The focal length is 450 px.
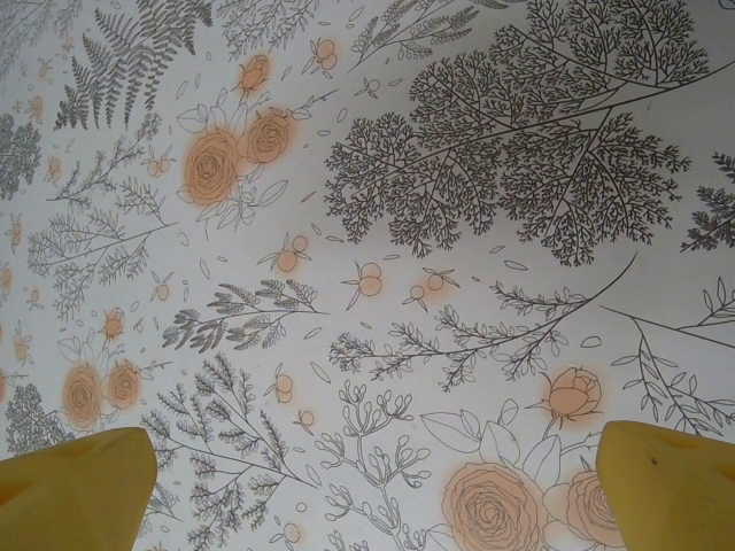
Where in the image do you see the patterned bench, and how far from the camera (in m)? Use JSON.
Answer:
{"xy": [380, 230], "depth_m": 0.201}

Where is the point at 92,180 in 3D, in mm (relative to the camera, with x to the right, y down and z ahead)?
(-187, -63, 298)

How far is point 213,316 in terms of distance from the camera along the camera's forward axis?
0.242 meters

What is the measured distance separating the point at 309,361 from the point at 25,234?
0.868 ft

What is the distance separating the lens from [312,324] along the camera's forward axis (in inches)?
8.40

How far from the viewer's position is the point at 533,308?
171 mm

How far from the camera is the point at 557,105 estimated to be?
0.172 meters

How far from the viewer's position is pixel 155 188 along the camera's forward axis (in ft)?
0.884

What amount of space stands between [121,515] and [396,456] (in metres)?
0.126

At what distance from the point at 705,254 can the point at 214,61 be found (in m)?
0.257

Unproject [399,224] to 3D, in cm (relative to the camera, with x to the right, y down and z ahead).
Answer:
(1.2, -2.2, 19.8)

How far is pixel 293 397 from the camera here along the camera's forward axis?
21.5 centimetres

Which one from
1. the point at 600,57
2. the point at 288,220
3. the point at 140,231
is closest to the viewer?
the point at 600,57

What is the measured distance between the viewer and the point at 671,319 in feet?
0.496

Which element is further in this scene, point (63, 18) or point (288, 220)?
point (63, 18)

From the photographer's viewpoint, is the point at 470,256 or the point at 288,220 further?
the point at 288,220

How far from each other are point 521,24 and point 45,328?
1.134 feet

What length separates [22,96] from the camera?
346mm
